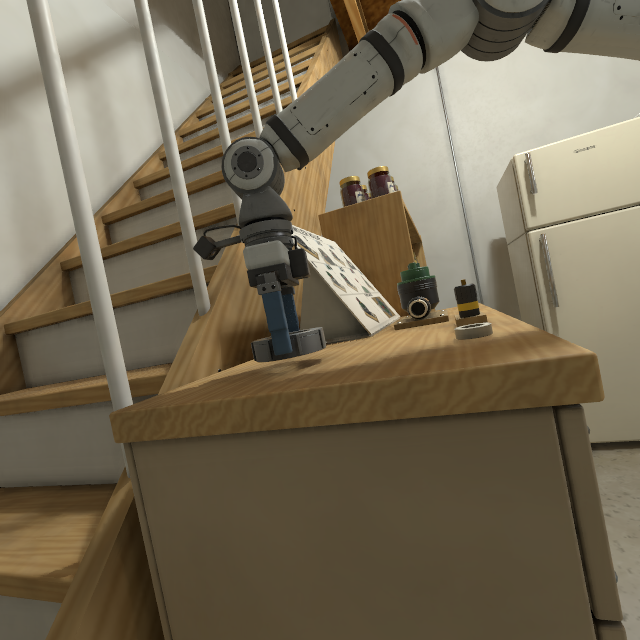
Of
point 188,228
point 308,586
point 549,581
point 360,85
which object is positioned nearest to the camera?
point 549,581

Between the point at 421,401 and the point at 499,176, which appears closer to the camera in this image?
the point at 421,401

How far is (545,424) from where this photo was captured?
26.0cm

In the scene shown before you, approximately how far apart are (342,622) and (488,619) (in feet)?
0.417

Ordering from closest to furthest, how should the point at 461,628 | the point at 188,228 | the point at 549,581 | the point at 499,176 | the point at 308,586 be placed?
the point at 549,581 < the point at 461,628 < the point at 308,586 < the point at 188,228 < the point at 499,176

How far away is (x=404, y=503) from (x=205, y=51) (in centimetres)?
104.3

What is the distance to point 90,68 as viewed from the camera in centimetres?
163.6

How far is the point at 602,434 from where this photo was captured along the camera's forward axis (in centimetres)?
166.5

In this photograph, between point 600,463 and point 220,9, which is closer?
point 600,463

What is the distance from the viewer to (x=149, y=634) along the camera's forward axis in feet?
1.452

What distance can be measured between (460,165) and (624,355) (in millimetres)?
1699

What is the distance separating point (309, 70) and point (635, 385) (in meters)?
2.153

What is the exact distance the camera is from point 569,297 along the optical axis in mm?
1662

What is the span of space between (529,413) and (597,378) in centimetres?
4.9

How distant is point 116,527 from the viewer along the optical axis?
1.429 feet

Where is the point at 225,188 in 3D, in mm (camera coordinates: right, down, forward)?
(-349, -485, 1324)

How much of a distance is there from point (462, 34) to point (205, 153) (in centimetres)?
136.2

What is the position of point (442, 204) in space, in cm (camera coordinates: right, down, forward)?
(92.7, -87.4, 271.5)

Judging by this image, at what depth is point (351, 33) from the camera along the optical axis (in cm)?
271.5

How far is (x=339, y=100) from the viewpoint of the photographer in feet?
1.424

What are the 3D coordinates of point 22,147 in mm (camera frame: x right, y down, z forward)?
(-1071, -621, 1291)

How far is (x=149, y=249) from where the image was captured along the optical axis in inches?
47.00
